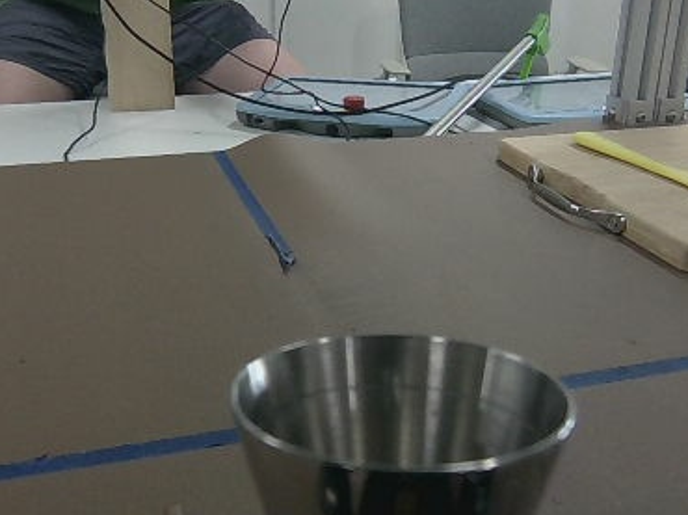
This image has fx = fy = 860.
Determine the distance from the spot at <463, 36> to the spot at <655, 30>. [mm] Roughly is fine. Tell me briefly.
The spot at <655, 30> lies at a distance from the spot at <463, 36> of about 1723 mm.
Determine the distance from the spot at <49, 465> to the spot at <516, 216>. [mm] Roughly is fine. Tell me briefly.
The spot at <516, 216> lies at a distance from the spot at <49, 465> of about 352 mm.
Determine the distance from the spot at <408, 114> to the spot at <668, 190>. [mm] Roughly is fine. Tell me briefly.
The spot at <668, 190> lies at a distance from the spot at <408, 114> of about 597 mm.
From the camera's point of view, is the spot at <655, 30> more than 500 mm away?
Yes.
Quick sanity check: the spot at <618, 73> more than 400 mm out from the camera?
Yes.
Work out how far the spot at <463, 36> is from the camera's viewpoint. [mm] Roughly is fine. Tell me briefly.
Seen from the camera, the spot at <463, 36> lies at a depth of 2407 mm.
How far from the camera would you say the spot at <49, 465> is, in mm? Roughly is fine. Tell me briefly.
Relative to the camera, the spot at <49, 465> sits at a depth of 322 mm.
